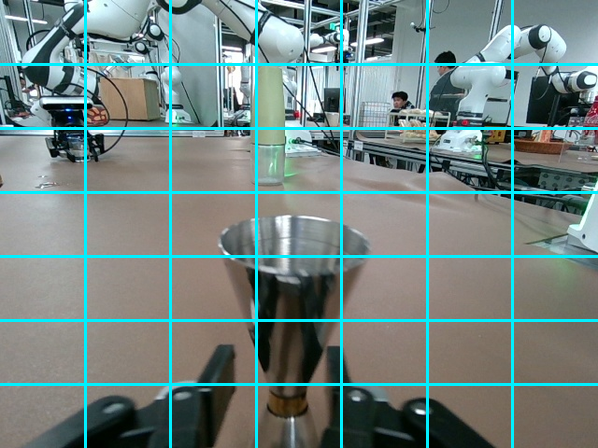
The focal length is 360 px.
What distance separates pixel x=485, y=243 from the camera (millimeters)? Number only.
466

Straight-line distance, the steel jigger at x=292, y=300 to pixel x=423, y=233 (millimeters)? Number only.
424

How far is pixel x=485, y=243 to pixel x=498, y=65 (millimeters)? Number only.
1285

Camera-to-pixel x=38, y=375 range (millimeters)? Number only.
211

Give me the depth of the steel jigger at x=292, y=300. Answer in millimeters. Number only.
104

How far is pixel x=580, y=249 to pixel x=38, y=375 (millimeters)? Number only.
567

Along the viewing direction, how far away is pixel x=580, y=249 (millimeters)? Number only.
456

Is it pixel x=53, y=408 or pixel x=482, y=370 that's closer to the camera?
pixel x=53, y=408

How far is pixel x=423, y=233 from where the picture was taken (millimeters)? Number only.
493

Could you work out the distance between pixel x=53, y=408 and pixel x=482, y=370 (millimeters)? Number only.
251

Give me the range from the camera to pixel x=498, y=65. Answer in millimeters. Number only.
1424

